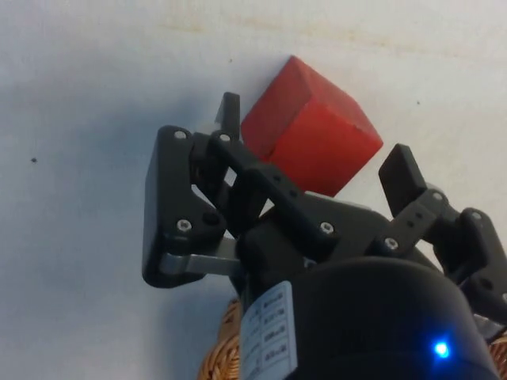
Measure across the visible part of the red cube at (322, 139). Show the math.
Actual size ≈ 6.5 cm
Edges: (263, 94), (360, 168)
Size in pixels = √((360 - 263)² + (168 - 94)²) = 122 px
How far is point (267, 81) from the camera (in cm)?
25.7
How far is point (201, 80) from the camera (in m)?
0.252
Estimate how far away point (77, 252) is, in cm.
31.4
